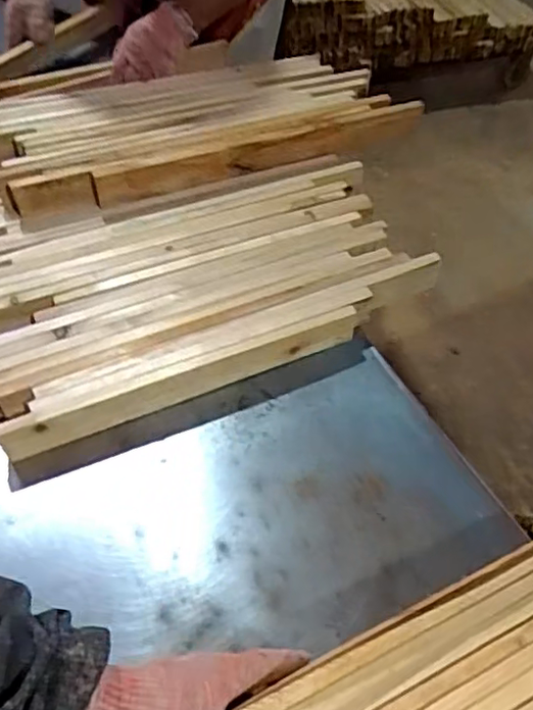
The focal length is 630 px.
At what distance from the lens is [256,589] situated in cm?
56.9

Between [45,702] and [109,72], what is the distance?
0.957 meters

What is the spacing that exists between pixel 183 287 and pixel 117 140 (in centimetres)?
23.6

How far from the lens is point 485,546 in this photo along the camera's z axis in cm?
58.0

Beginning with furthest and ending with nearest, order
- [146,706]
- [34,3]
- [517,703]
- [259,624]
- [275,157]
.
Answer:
[34,3] → [275,157] → [259,624] → [517,703] → [146,706]

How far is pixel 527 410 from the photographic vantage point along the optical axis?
4.938 feet

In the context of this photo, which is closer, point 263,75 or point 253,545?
point 253,545

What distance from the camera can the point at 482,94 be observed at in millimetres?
2575

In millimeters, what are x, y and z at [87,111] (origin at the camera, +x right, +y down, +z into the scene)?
(-241, -328, 897)

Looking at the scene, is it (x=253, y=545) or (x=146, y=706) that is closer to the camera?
(x=146, y=706)

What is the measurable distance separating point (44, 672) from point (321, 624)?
0.260m

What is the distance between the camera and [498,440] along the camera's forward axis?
1536mm

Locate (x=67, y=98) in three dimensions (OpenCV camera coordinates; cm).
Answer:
(-27.5, -35.6, 92.7)

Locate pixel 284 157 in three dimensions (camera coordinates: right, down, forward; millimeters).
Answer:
(26, -267, 878)

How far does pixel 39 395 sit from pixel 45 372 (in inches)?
1.08

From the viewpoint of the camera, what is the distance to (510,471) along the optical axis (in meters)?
1.366

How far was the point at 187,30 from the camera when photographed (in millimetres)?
1090

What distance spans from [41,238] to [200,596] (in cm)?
46.6

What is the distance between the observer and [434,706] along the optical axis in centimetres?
45.3

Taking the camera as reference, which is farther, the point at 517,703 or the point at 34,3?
the point at 34,3

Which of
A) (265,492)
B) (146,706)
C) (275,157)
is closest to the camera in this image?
(146,706)

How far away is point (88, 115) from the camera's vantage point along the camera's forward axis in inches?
34.98

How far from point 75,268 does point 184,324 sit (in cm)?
15.4
